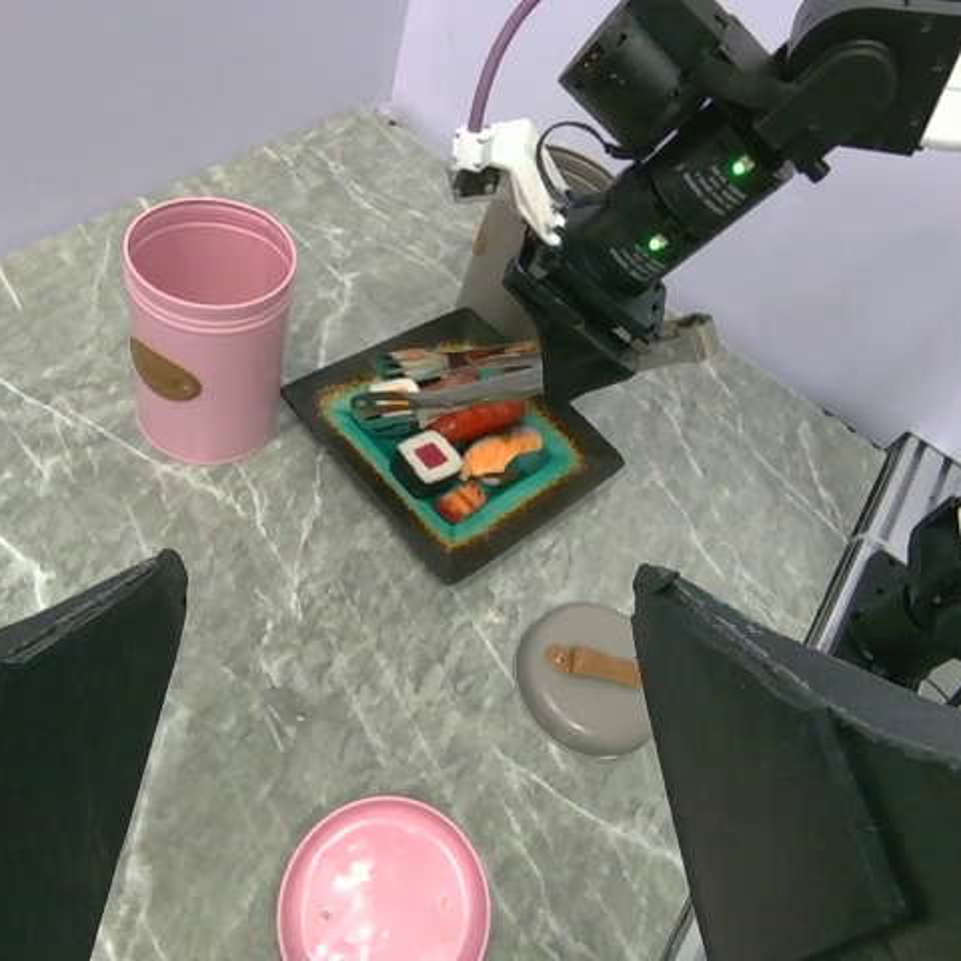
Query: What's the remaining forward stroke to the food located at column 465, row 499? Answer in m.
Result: The food located at column 465, row 499 is 0.284m ahead.
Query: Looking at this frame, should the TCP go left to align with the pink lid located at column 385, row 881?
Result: Yes.
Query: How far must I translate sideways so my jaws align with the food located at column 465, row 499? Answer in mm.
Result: I'd say 23mm to the right.
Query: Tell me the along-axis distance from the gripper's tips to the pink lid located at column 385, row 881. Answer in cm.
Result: Roughly 2.4cm.
